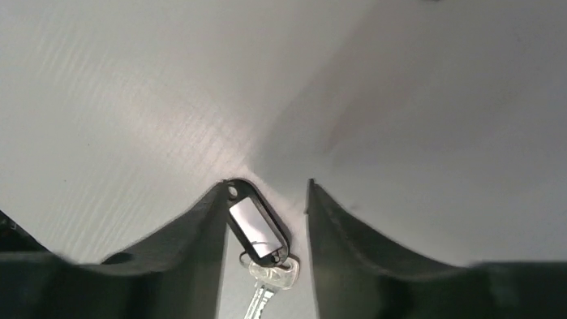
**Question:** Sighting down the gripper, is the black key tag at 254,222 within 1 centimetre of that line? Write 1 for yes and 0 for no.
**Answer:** 0

